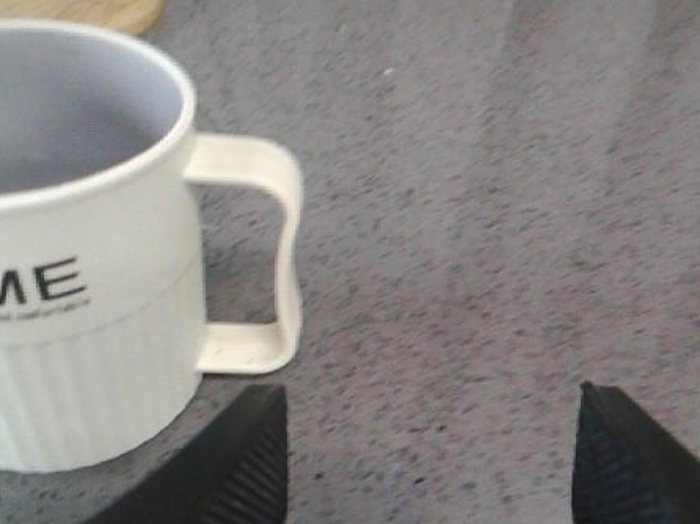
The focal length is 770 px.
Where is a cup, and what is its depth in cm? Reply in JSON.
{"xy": [76, 339], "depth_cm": 18.1}
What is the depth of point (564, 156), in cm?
37.2
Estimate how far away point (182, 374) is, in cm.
22.2
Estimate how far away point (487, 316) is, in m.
0.283
